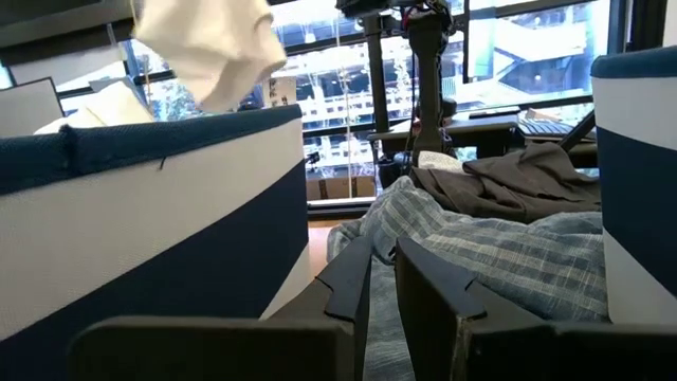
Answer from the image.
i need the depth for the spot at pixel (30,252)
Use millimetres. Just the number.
65

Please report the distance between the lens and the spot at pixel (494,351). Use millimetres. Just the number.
34

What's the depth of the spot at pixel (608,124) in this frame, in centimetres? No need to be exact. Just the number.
16

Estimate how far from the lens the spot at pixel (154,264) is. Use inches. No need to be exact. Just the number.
4

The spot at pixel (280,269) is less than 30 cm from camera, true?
yes

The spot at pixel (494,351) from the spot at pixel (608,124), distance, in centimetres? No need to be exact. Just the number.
17

